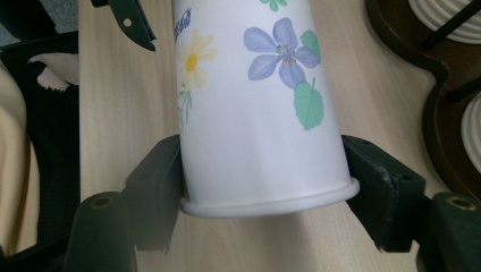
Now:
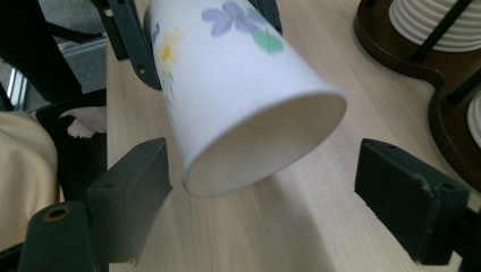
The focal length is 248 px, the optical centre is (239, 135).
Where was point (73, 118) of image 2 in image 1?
[43, 65]
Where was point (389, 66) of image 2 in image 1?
[395, 50]
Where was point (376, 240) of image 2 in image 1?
[347, 232]
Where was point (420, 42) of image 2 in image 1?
[434, 27]
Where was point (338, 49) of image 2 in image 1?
[344, 22]
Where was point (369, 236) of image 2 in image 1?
[342, 227]
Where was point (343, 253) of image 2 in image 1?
[314, 241]
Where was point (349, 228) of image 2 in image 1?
[325, 218]
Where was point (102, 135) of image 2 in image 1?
[78, 88]
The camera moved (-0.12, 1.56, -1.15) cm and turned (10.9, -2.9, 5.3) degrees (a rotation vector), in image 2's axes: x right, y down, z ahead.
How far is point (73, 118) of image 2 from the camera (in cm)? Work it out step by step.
In image 1: (43, 65)
Lens distortion: small
Without the rotation = (43, 65) rotated by (-10.9, 2.9, -5.3) degrees = (64, 132)
Parallax in y = 132 - 118 = 14 px
Pixels from centre = 132 - 135 = -3 px
Depth = (focal length × move down - pixels from centre × move ahead) / parallax = (248 × 1.56 - (-3) × (-1.15)) / 14 = (386.88 - 3.45) / 14 = 383.43 / 14 = 27.4 cm
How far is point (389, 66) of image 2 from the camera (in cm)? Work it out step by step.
In image 1: (395, 50)
Lens distortion: small
Without the rotation = (395, 50) rotated by (-10.9, 2.9, -5.3) degrees = (398, 84)
Parallax in y = 84 - 66 = 18 px
Pixels from centre = 84 - 135 = -51 px
Depth = (focal length × move down - pixels from centre × move ahead) / parallax = (248 × 1.56 - (-51) × (-1.15)) / 18 = (386.88 - 58.65) / 18 = 328.23 / 18 = 18.2 cm
